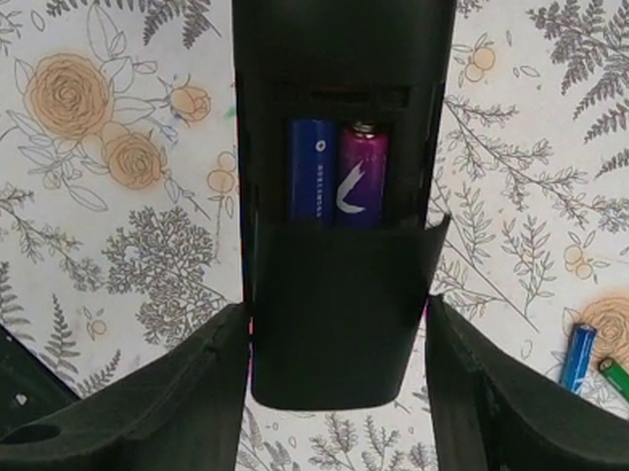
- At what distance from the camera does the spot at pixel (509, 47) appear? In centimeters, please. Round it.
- It's about 28 centimeters away.
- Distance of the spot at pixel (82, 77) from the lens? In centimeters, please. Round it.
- Roughly 30 centimeters from the viewpoint.
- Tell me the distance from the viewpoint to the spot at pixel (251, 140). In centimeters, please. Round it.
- That's 12 centimeters.
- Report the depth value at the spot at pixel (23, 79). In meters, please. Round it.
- Around 0.30 meters.
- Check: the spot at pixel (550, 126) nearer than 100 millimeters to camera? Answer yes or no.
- No.
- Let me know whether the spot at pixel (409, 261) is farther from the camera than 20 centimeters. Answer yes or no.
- No.
